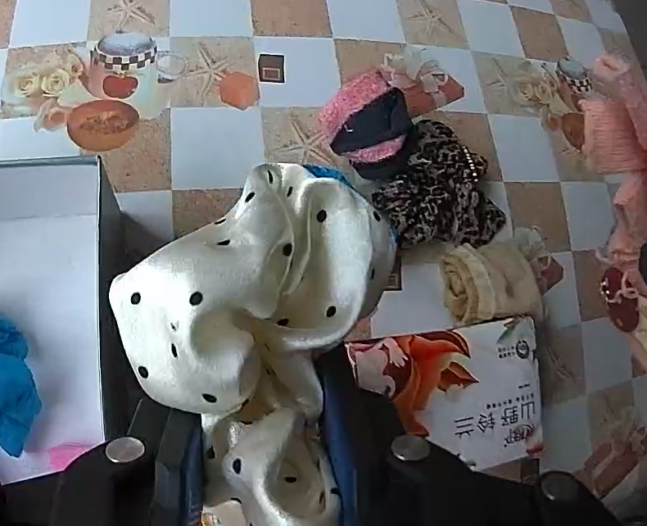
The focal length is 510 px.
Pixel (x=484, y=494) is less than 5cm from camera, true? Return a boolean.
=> False
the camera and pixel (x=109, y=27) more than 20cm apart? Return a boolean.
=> True
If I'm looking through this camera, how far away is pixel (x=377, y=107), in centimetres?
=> 31.9cm
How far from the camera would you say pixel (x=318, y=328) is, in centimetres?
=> 10.0cm
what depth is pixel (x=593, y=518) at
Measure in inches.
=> 2.5in
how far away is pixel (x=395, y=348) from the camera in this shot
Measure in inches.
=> 11.2in
